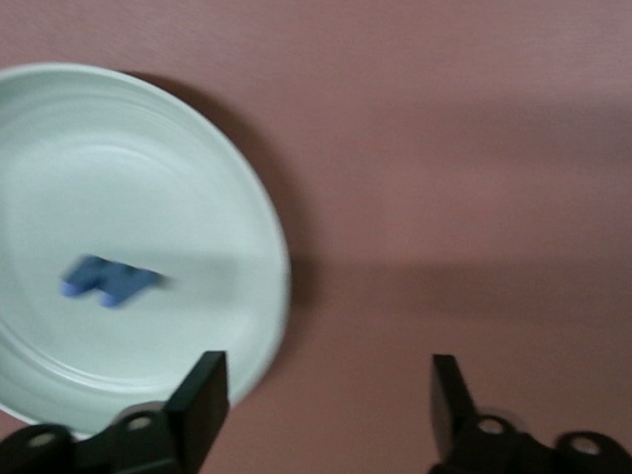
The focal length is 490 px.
[request] Which side of the image centre is crowded by the blue letter, left or right?
(a) right
(b) left
[reply] b
[request] Reading the camera's view from left to right, is the gripper reached after the blue letter?
(a) no
(b) yes
[reply] b
